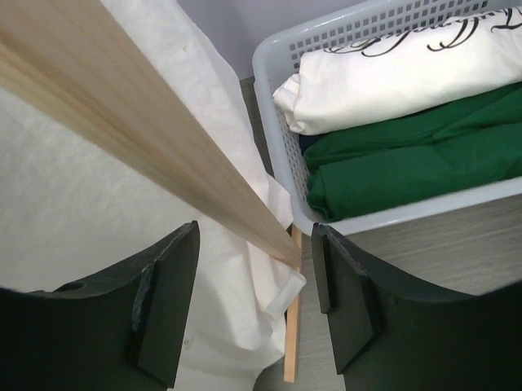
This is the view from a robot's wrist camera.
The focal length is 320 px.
**Distance between end-effector fingertips and the folded white cloth near (391, 73)? Measure in centimetres.**
28.2

